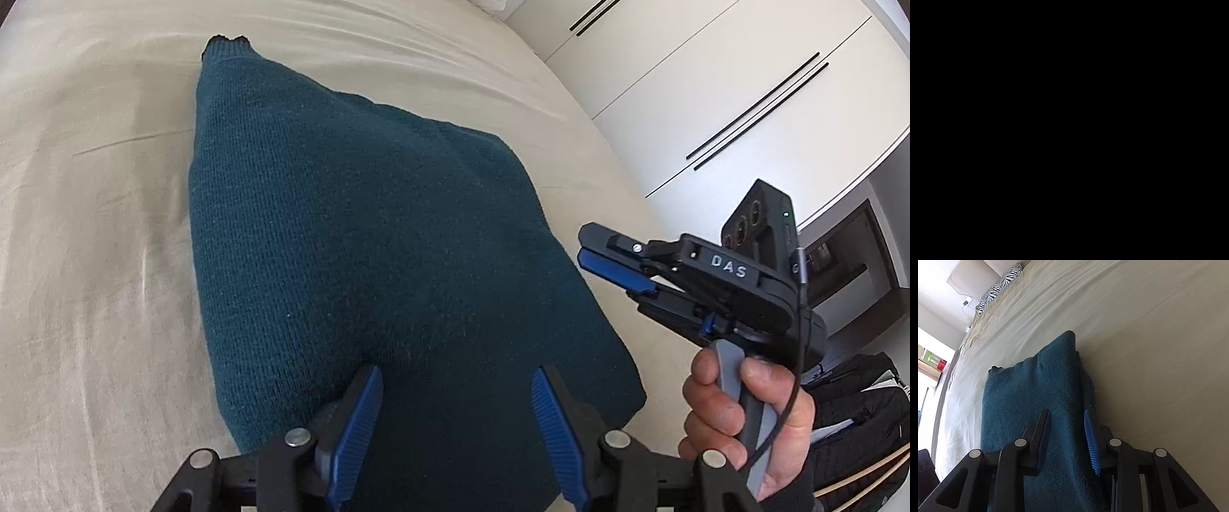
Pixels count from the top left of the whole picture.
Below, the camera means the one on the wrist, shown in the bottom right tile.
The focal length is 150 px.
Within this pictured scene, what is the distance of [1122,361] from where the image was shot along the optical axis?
7.39 inches

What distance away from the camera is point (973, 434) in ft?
1.114

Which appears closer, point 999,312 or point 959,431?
point 959,431

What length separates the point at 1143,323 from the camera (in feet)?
0.613

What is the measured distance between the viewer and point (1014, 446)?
0.075 metres

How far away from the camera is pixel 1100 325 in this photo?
0.761 feet

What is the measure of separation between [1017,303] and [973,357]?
33.7cm

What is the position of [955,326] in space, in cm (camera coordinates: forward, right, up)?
(168.6, -176.3, 85.1)

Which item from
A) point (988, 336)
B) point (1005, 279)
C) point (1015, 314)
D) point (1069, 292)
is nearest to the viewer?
point (1069, 292)

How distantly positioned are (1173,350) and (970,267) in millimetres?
1886

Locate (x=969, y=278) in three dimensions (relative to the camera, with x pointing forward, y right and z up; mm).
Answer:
(1079, -1136, 1148)

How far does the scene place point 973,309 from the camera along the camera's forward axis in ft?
5.050

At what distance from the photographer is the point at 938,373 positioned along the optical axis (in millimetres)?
1827

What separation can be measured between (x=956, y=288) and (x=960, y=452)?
1871mm

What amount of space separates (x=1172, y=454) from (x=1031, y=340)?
341 mm

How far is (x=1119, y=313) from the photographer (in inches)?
8.60

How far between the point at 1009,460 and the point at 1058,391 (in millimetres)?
110

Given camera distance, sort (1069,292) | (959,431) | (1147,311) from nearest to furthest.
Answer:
1. (1147,311)
2. (1069,292)
3. (959,431)

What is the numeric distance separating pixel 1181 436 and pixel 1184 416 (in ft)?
0.067

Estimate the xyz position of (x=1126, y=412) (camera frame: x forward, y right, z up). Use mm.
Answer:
(161, 58, -29)

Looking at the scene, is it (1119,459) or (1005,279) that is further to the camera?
(1005,279)

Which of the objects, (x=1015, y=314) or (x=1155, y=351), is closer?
(x=1155, y=351)

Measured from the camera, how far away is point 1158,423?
0.136m
